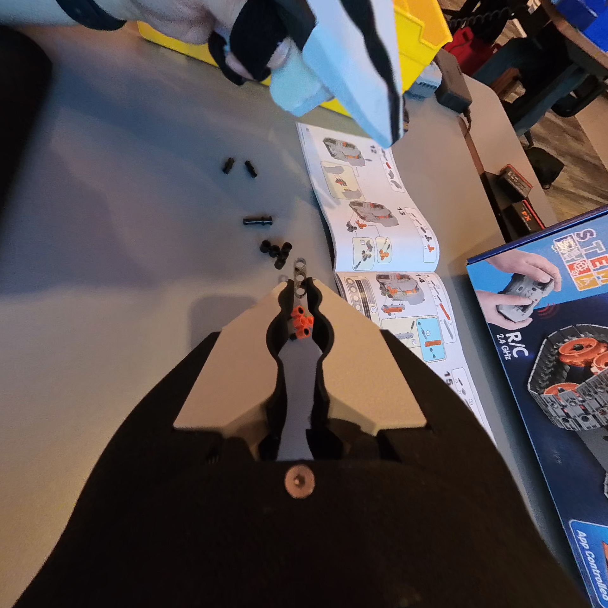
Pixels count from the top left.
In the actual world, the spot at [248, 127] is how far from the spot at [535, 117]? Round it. About 251 cm
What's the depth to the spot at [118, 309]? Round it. About 16 cm
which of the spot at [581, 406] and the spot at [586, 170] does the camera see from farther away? The spot at [586, 170]
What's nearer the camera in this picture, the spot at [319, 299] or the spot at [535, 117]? The spot at [319, 299]
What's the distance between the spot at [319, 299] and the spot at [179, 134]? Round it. About 21 cm
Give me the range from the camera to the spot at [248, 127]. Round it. About 25 cm
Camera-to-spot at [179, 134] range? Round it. About 22 cm
